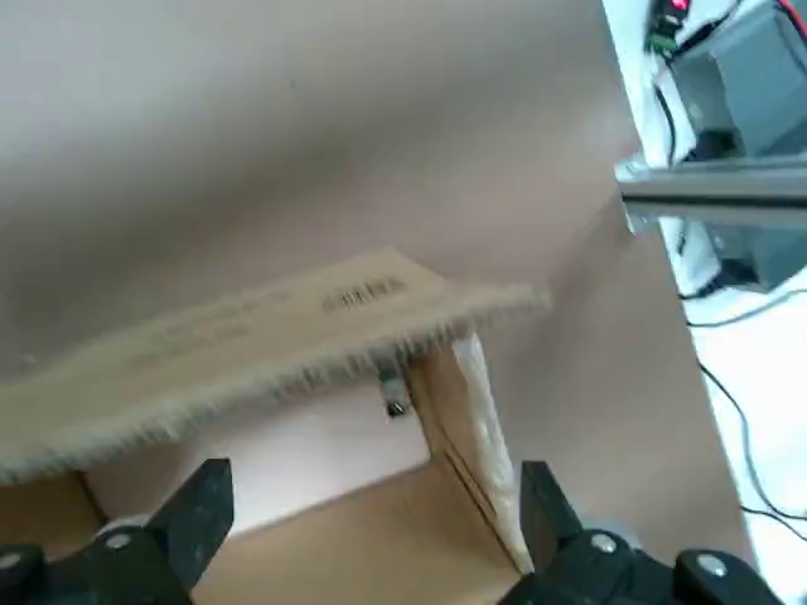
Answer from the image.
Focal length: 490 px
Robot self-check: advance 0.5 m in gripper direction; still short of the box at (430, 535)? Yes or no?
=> no
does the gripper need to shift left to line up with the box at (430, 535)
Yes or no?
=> no
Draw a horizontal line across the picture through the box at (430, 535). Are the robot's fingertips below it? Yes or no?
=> no
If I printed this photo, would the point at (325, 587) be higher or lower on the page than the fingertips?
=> lower
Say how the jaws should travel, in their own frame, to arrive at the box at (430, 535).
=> 0.025 m right / 0.164 m down / 0.226 m forward
